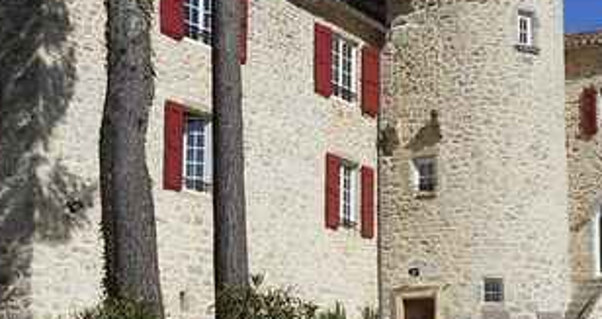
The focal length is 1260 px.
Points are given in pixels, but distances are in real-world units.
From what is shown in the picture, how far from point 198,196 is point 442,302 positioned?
19.3 ft

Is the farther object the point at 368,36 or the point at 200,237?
the point at 368,36

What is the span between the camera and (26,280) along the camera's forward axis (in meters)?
16.0

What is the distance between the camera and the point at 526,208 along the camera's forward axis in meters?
22.7

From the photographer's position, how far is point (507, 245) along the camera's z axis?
22.4 m

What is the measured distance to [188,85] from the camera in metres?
18.8

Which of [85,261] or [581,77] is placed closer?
[85,261]

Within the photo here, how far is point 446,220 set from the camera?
22.7 metres

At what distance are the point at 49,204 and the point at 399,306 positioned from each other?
8.36 metres

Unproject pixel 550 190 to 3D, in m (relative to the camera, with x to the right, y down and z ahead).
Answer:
(4.63, 0.58, 23.26)

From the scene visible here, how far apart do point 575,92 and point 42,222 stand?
45.9 ft

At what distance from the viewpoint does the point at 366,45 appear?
23492 mm

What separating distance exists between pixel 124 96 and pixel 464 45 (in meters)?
11.8

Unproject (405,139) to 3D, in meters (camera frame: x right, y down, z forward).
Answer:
(1.94, -0.36, 23.35)

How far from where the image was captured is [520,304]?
73.2ft

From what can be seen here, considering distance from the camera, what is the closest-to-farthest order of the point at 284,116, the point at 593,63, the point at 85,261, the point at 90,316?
the point at 90,316 < the point at 85,261 < the point at 284,116 < the point at 593,63

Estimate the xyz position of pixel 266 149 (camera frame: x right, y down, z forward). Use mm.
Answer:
(-540, -153, 20064)

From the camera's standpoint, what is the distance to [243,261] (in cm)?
1304

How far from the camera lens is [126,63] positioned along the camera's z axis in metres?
12.4

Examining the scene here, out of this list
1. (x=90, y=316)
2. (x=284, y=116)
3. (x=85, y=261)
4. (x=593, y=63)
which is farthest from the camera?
(x=593, y=63)

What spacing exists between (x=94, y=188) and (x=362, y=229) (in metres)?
7.02

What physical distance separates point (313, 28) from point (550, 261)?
20.1 ft

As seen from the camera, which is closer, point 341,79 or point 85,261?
point 85,261
